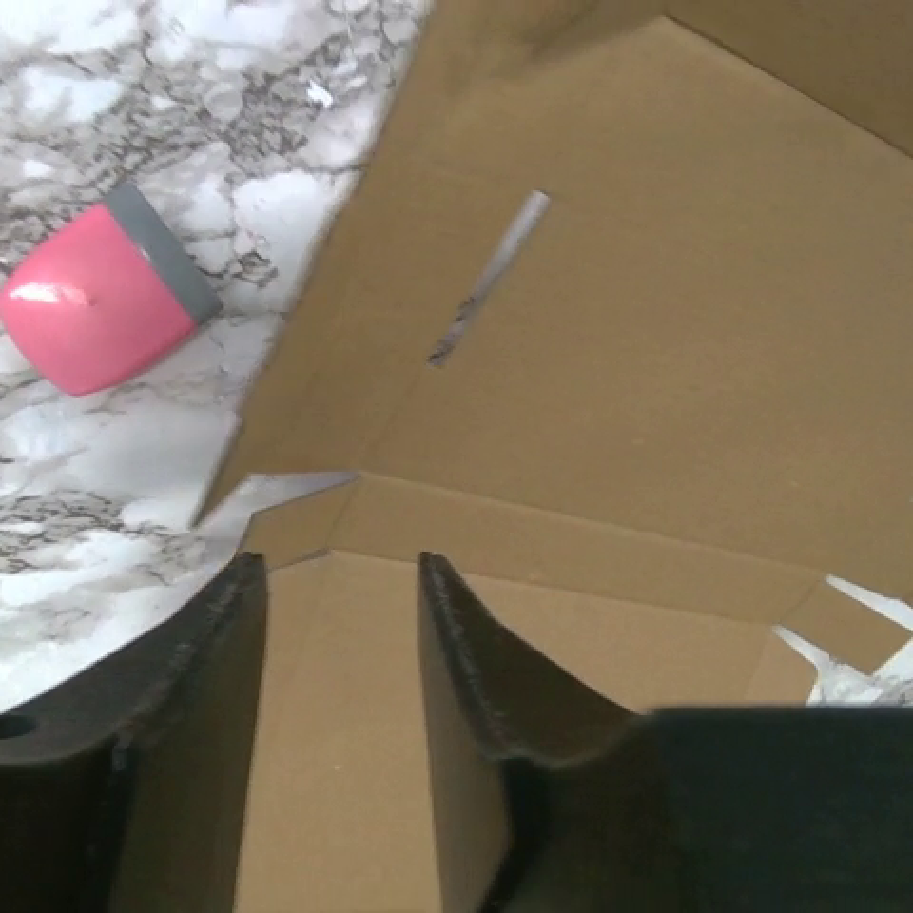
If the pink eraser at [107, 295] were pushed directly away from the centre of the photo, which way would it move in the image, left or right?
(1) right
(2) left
(2)
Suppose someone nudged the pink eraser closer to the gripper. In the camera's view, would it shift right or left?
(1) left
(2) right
(2)
